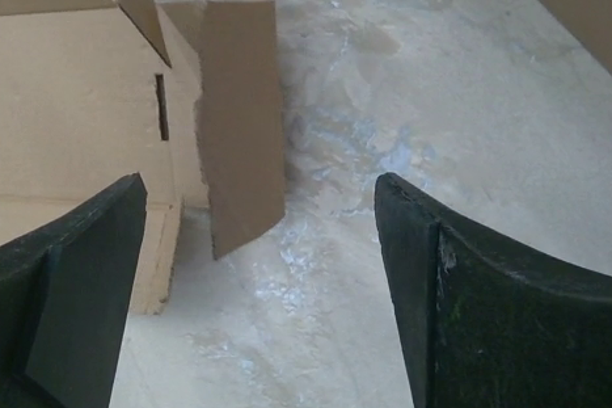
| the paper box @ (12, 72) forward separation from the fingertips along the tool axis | 0.103 m |
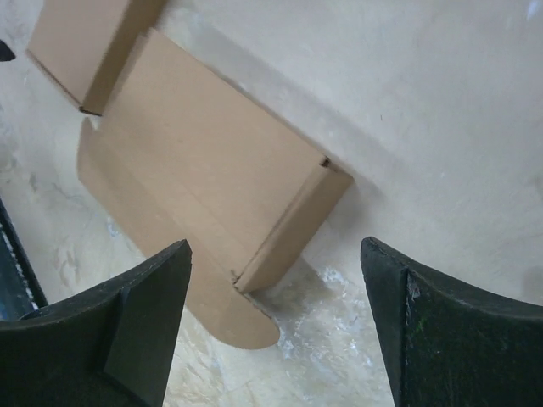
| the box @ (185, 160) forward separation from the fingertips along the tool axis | 0.080 m |
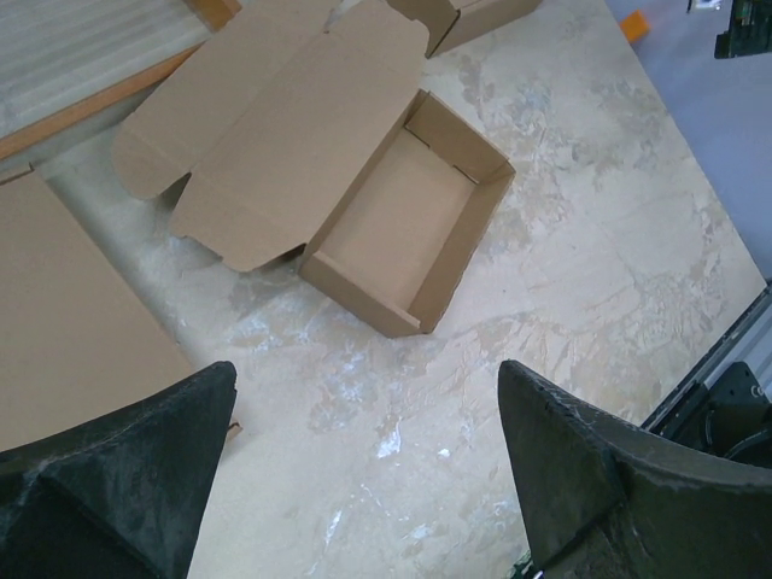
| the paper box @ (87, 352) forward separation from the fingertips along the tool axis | 0.073 m |
